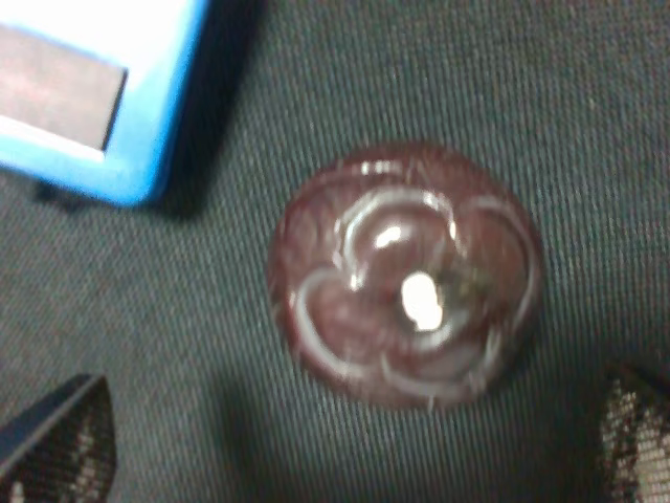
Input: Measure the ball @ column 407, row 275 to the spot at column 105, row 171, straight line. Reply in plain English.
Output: distance from the ball @ column 407, row 275 to the spot at column 105, row 171 is roughly 0.070 m
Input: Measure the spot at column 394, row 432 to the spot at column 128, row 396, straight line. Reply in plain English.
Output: distance from the spot at column 394, row 432 to the spot at column 128, row 396 is roughly 0.073 m
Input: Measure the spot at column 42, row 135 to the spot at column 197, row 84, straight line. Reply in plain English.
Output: distance from the spot at column 42, row 135 to the spot at column 197, row 84 is roughly 0.039 m
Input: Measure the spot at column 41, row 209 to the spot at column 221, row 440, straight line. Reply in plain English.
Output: distance from the spot at column 41, row 209 to the spot at column 221, row 440 is roughly 0.077 m
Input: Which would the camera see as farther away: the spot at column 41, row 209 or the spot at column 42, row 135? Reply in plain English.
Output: Between the spot at column 42, row 135 and the spot at column 41, row 209, the one that lies farther from the camera is the spot at column 41, row 209.
